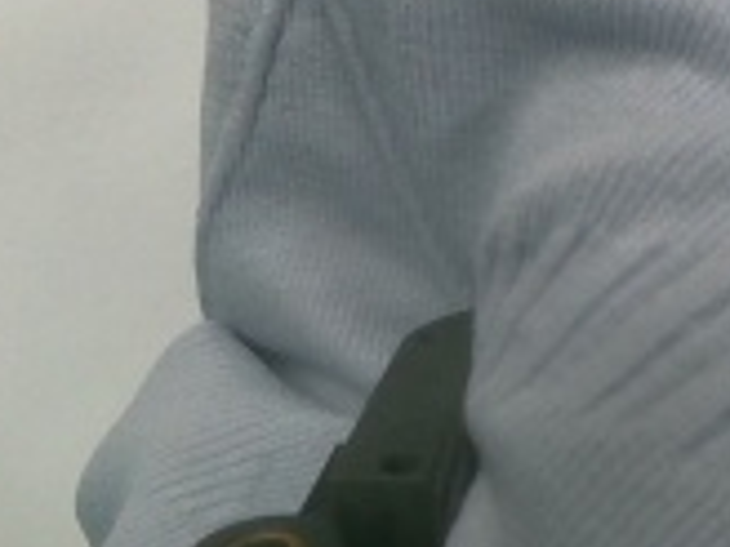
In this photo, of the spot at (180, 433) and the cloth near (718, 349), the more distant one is the spot at (180, 433).
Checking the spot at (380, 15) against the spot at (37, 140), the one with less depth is the spot at (380, 15).
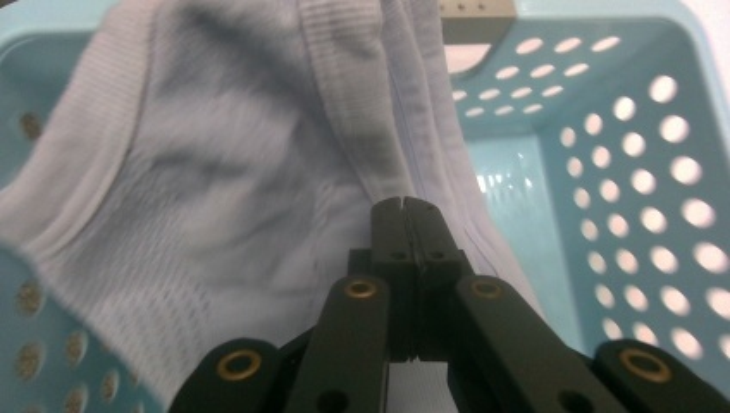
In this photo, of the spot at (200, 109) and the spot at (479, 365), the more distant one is the spot at (200, 109).
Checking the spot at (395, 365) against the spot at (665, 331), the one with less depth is the spot at (395, 365).
